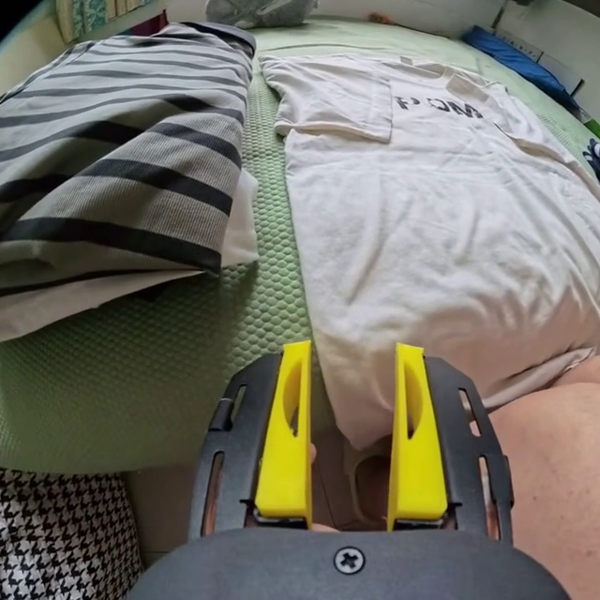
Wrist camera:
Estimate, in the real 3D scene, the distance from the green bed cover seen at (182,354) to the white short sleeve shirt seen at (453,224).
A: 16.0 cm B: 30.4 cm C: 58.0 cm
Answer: B
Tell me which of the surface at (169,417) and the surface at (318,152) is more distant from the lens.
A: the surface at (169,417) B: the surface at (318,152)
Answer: B
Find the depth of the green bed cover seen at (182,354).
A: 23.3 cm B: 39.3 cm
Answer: A
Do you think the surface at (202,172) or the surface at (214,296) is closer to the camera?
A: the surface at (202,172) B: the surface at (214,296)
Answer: A
